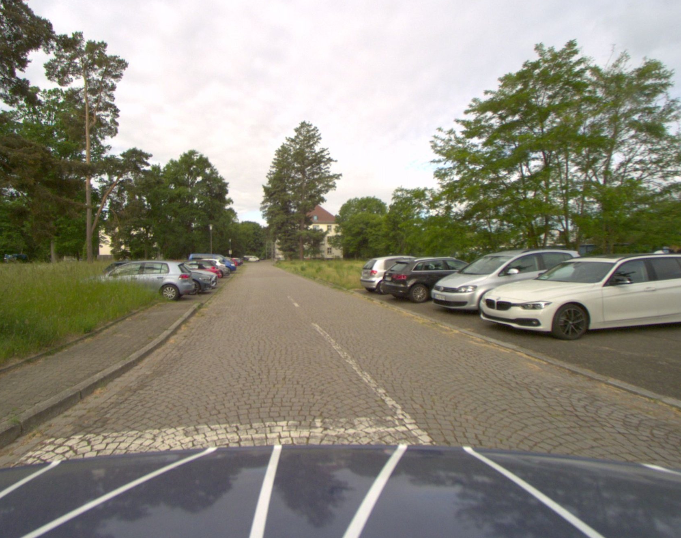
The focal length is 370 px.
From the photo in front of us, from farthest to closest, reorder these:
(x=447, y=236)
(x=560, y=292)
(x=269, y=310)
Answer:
(x=447, y=236), (x=269, y=310), (x=560, y=292)

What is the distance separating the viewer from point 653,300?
7623mm

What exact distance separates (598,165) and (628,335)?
14031 mm

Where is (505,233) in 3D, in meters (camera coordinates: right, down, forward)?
(7.99, -1.80, 20.22)

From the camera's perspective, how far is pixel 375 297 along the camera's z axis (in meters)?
15.3

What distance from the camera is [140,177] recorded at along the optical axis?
175 ft

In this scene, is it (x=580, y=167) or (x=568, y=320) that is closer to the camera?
(x=568, y=320)

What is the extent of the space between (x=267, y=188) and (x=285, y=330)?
7078 cm

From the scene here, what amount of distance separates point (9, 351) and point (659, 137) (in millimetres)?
23344

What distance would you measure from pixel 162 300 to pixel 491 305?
9498 millimetres

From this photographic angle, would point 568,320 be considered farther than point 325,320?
No

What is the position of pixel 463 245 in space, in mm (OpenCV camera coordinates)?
(4924, -991, 16531)

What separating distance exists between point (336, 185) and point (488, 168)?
5838cm

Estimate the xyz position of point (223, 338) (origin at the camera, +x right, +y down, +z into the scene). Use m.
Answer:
(-2.49, 1.46, 7.46)

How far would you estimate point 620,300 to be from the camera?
747 cm

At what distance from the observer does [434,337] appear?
27.2 feet

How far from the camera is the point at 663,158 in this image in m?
17.9

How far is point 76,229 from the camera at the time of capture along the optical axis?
160ft

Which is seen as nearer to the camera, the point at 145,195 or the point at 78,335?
the point at 78,335

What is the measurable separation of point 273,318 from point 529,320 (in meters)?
5.73

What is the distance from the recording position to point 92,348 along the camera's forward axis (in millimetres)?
6021

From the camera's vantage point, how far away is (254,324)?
9.07 m

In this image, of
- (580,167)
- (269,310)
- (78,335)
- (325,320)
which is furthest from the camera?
(580,167)
